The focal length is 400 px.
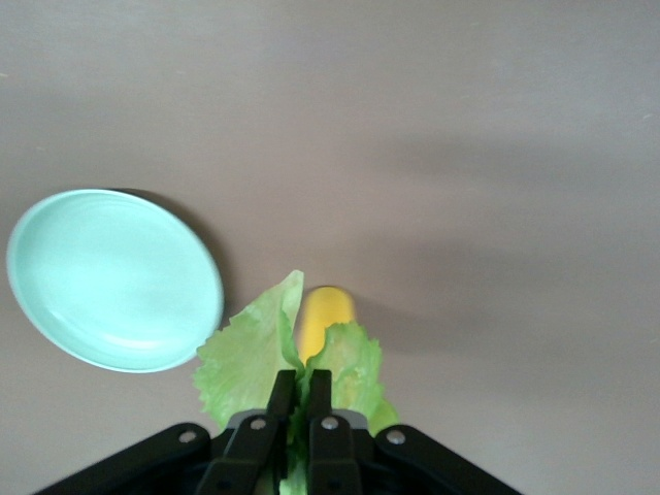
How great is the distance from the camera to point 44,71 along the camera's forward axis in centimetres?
32.9

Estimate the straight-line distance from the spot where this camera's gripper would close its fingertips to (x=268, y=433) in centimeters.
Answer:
5.1

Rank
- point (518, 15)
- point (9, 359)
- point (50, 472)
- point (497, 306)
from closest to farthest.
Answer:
1. point (518, 15)
2. point (497, 306)
3. point (9, 359)
4. point (50, 472)

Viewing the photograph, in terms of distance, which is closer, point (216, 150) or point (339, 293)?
point (216, 150)

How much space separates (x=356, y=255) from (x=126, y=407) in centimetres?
33.9

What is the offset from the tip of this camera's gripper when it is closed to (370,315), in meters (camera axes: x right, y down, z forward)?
(0.051, 0.009, 0.255)

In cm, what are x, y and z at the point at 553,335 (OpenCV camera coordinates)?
(23.7, 9.3, 42.6)

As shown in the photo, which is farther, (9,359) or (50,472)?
(50,472)

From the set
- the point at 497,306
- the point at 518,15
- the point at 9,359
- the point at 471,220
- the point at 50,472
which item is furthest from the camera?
the point at 50,472

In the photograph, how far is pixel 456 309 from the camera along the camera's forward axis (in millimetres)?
414

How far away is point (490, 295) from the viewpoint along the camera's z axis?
0.407 metres

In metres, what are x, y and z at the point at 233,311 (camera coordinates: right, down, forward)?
(-0.104, 0.066, 0.420)

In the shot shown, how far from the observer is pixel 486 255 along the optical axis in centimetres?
38.9

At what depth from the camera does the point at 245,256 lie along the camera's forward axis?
0.394 m

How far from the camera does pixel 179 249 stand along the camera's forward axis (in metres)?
0.383

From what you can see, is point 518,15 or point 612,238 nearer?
point 518,15

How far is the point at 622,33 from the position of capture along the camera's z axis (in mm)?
314

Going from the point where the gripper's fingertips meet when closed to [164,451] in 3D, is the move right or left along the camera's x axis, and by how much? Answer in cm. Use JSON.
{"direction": "left", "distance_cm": 3.3}

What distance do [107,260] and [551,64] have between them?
43.8 cm

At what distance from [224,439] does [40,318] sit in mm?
386

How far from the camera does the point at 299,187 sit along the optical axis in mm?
365

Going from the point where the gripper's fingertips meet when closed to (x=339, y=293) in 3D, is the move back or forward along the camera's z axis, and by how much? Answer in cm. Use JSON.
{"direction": "forward", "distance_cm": 23.3}

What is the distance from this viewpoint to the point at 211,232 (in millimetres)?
384

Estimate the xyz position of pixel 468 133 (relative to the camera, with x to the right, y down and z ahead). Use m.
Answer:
(0.118, -0.100, 0.345)

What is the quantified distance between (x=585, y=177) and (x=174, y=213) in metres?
0.380

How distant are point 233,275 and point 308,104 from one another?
0.182m

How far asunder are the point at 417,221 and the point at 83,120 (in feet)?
1.019
